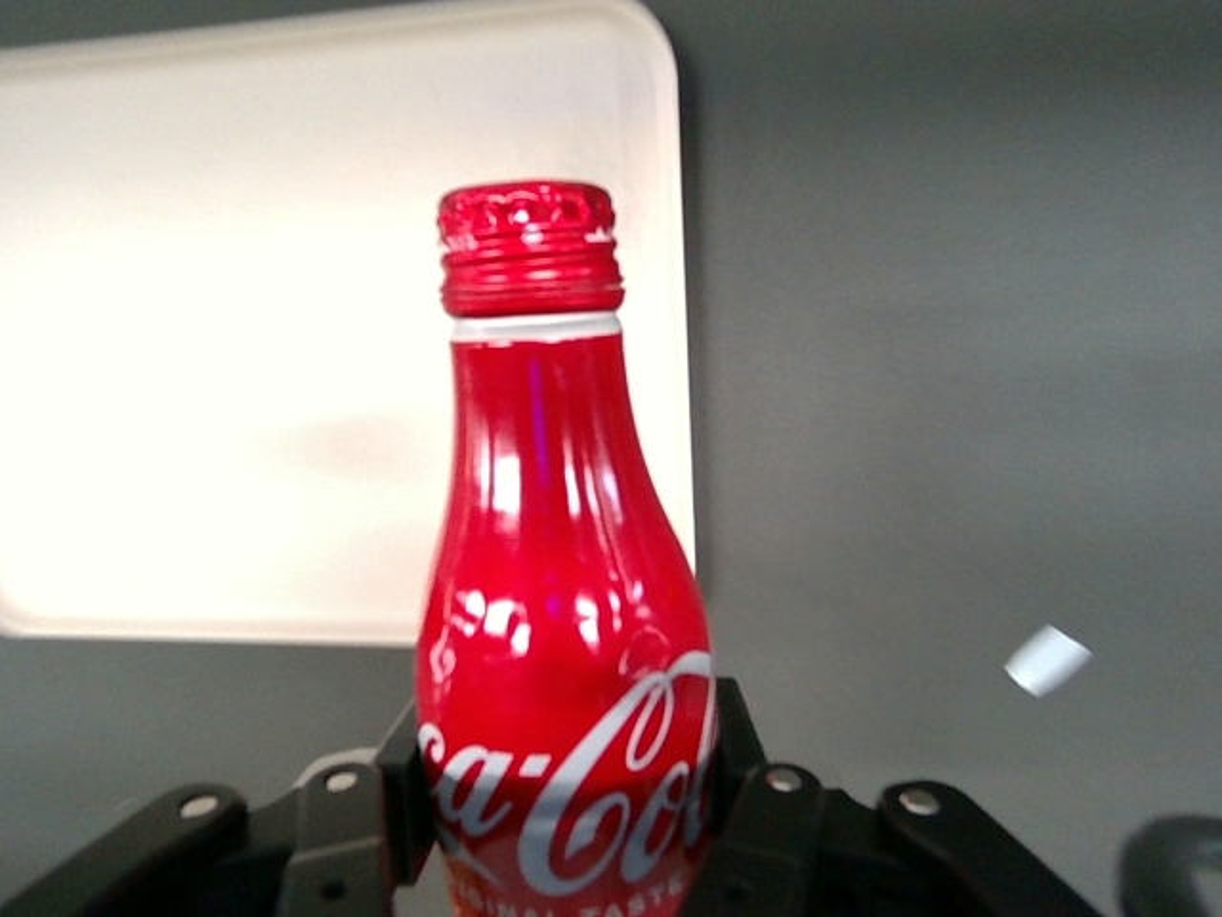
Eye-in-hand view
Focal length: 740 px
will need to grip the small white scrap at (1043, 661), how wide is it
a: 3.0 cm
b: 6.5 cm
=> a
If you stretched a string from the small white scrap at (1043, 661) straight to the beige tray at (228, 344), how long would it be?
a: 38.2 cm
b: 8.5 cm
c: 18.0 cm
=> a
Is it the bottle at (554, 593) or the beige tray at (228, 344) that's closer to the camera?
a: the bottle
b: the beige tray
=> a
